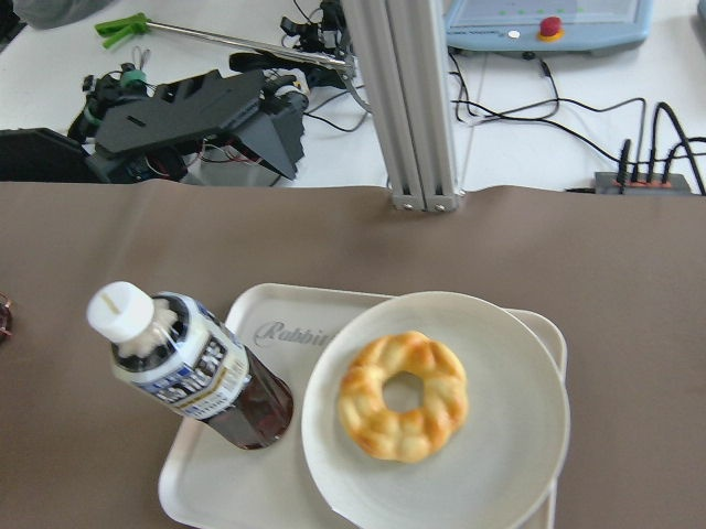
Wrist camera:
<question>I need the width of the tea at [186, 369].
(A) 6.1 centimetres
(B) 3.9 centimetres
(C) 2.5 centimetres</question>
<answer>(A)</answer>
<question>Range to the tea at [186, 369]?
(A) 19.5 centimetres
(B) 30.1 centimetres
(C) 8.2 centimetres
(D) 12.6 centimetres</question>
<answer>(B)</answer>
